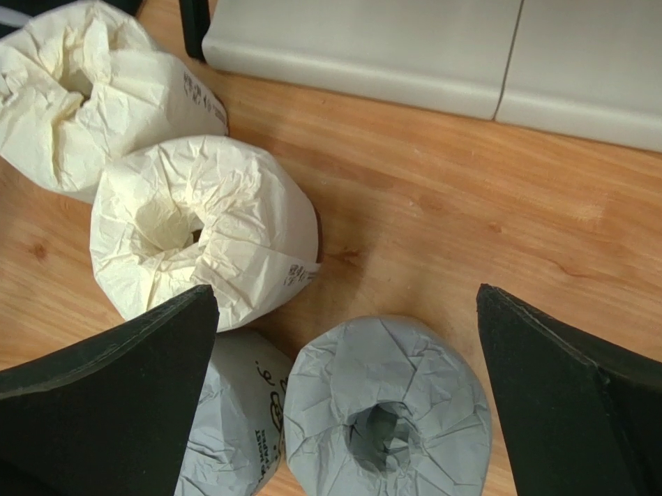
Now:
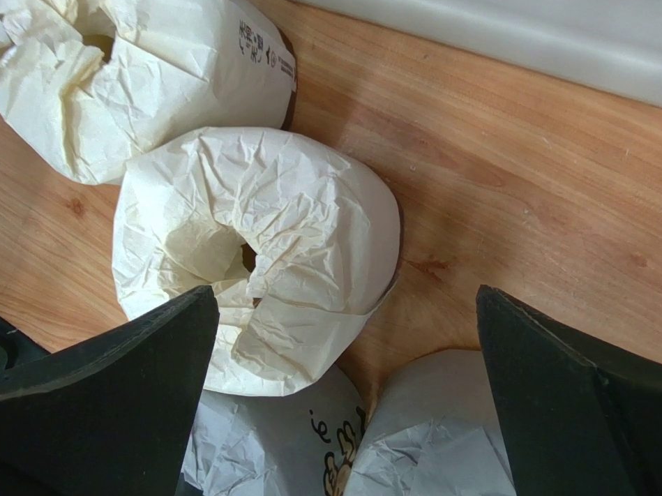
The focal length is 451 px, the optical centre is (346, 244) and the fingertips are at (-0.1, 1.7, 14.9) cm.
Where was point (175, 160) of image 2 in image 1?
[141, 160]
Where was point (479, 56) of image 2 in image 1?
[361, 98]
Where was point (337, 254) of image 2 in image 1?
[262, 206]
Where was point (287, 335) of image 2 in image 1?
[231, 265]
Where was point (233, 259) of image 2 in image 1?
[185, 241]
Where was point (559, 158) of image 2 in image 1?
[427, 163]
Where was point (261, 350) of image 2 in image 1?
[212, 276]
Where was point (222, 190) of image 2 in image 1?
[177, 177]
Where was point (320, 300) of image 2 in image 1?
[252, 235]
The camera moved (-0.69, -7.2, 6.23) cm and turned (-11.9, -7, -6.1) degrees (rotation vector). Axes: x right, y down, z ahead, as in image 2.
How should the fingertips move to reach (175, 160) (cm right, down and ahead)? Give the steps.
In image 1: (141, 160)
Lens distortion: small
Corrected for the turn = (141, 160) rotated by (11.9, 7, 6.1) degrees = (208, 45)
Disparity in y = 45 - 160 = -115 px
Pixels from centre = 45 - 244 = -199 px
Depth = (focal length × move down - pixels from centre × move ahead) / disparity = (451 × (-7.2) - (-199) × 6.23) / (-115) = (-3247.2 - (-1239.77)) / (-115) = -2007.43 / (-115) = 17.5 cm
Right of the camera = (x - centre x) × depth / focal length = (175 - 346) × 17.5 / 451 = -6.6 cm
Down from the camera = (y - centre y) × depth / focal length = (160 - 244) × 17.5 / 451 = -3.3 cm
Offset = (right, down, depth) - fingertips = (-6.6, -3.3, 17.5) - (-0.1, 1.7, 14.9) = (-6.5, -5.0, 2.6) cm
Would closing now pinch that exact spot? no
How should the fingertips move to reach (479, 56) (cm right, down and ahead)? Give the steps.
In image 1: (361, 98)
Lens distortion: small
Corrected for the turn = (361, 98) rotated by (11.9, 7, 6.1) degrees = (444, -12)
Disparity in y = -12 - 56 = -68 px
Pixels from centre = -12 - 244 = -256 px
Depth = (focal length × move down - pixels from centre × move ahead) / disparity = (451 × (-7.2) - (-256) × 6.23) / (-68) = (-3247.2 - (-1594.88)) / (-68) = -1652.32 / (-68) = 24.3 cm
Right of the camera = (x - centre x) × depth / focal length = (479 - 346) × 24.3 / 451 = 7.2 cm
Down from the camera = (y - centre y) × depth / focal length = (56 - 244) × 24.3 / 451 = -10.1 cm
Offset = (right, down, depth) - fingertips = (7.2, -10.1, 24.3) - (-0.1, 1.7, 14.9) = (7.3, -11.8, 9.4) cm
Would closing now pinch that exact spot? no
